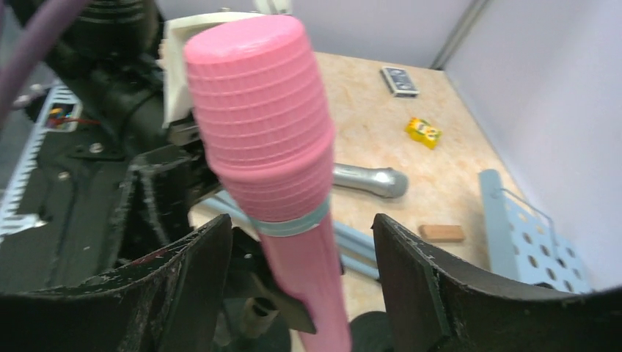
Distance from camera: which is greater, the surface at x=598, y=202 or the surface at x=321, y=132? the surface at x=598, y=202
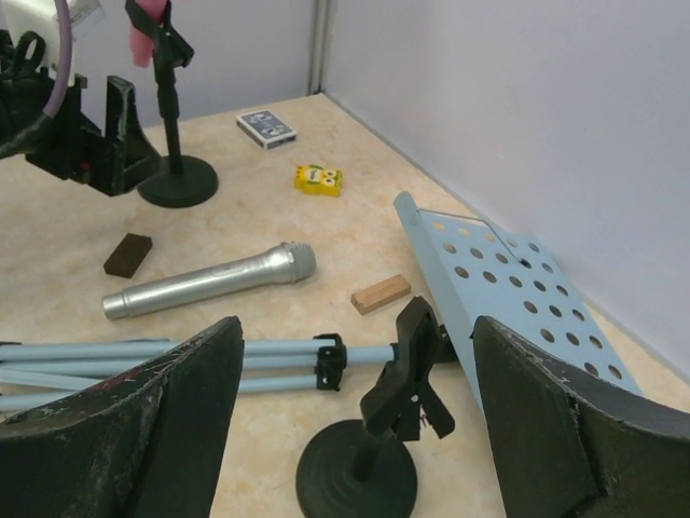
Distance from camera: which is greater, the surface at x=242, y=124 or the surface at x=16, y=362? the surface at x=242, y=124
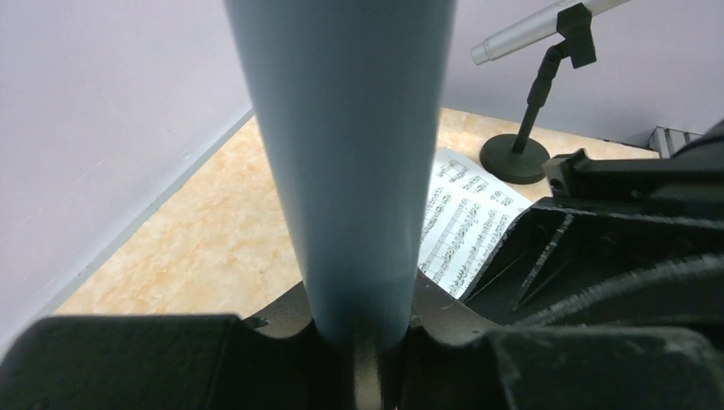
Distance from camera: which is greater, the surface at x=702, y=32 or the surface at x=356, y=294? the surface at x=702, y=32
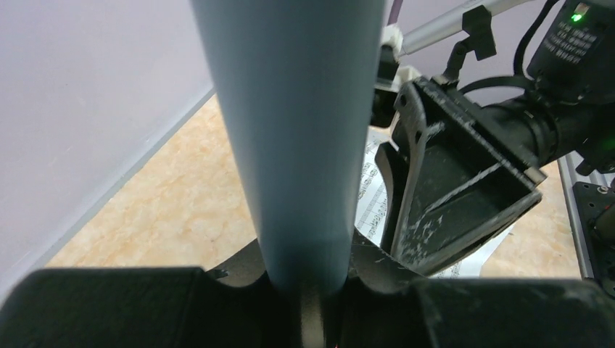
Distance from camera: which is greater, the surface at x=560, y=64 or the surface at x=529, y=181? the surface at x=560, y=64
